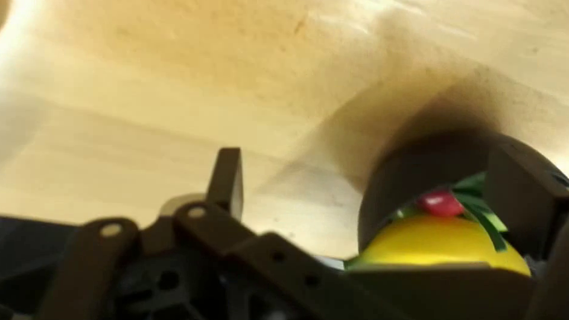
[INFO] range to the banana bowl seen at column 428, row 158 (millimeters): 317
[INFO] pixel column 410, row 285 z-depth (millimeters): 89
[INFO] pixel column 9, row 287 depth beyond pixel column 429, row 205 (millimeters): 793
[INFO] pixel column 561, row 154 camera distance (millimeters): 372
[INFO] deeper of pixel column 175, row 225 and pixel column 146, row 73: pixel column 146, row 73
